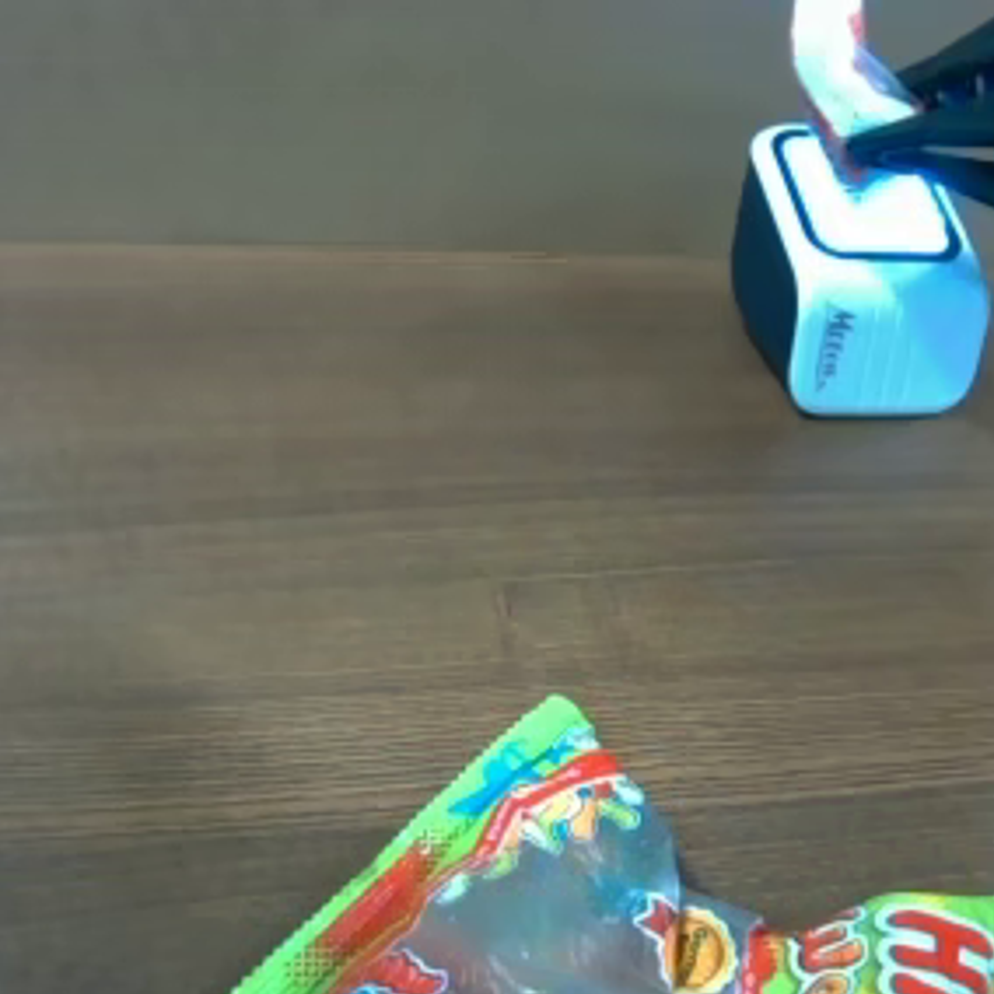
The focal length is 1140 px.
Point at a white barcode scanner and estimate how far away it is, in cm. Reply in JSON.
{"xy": [859, 281], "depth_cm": 46.4}
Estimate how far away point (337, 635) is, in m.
0.36
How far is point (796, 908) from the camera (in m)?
0.29
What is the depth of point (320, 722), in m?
0.33
